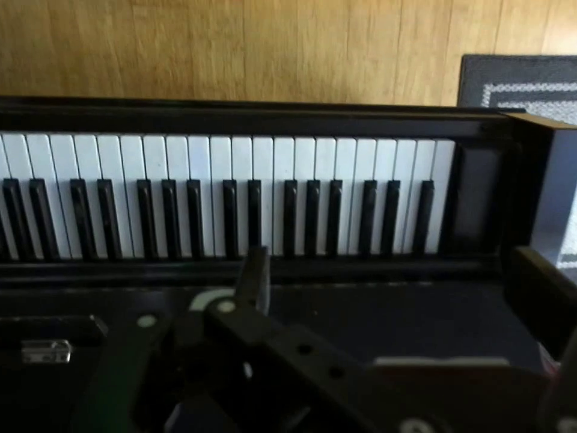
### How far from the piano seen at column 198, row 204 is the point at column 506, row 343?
37.0 cm

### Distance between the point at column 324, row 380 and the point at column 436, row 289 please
47.7 cm

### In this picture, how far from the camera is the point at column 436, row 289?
52.5 cm

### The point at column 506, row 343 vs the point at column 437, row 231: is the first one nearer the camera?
Yes

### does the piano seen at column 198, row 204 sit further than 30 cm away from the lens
Yes

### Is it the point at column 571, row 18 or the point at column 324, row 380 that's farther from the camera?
The point at column 571, row 18

